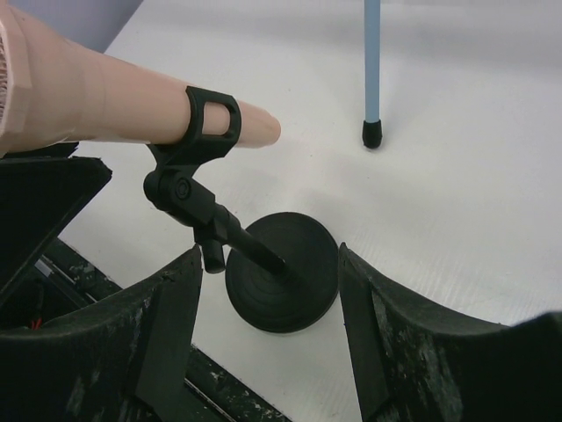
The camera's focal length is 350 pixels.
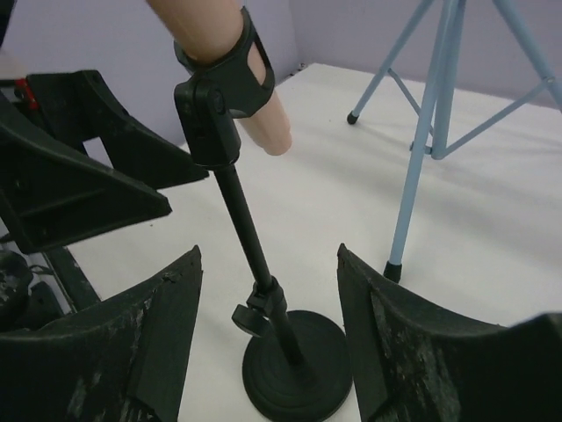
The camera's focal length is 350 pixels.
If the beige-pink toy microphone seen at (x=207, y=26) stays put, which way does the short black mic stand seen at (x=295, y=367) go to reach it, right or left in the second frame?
Left.

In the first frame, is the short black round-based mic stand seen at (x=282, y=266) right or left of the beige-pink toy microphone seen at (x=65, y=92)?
Right.

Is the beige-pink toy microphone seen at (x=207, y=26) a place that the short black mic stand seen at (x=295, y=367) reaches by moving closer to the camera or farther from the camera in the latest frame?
Closer.

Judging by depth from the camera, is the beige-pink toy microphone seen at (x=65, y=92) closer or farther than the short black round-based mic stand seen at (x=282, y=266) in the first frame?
Closer.

